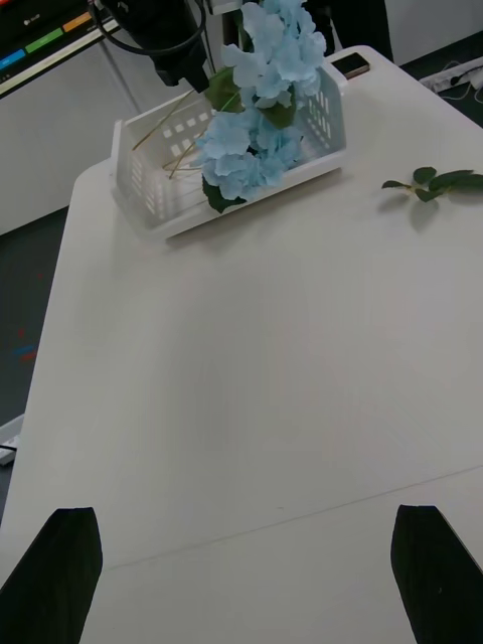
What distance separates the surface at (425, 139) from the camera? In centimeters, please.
58.5 cm
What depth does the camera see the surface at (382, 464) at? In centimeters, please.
34.2 cm
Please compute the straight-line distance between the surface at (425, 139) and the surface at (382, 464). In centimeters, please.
49.1 cm
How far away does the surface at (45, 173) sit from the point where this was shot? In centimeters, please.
239.1 cm
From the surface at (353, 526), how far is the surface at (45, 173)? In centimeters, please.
265.1 cm
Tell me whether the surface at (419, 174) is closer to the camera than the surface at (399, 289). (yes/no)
no
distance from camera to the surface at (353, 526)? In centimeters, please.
32.1 cm
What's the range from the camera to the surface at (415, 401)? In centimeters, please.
36.4 cm
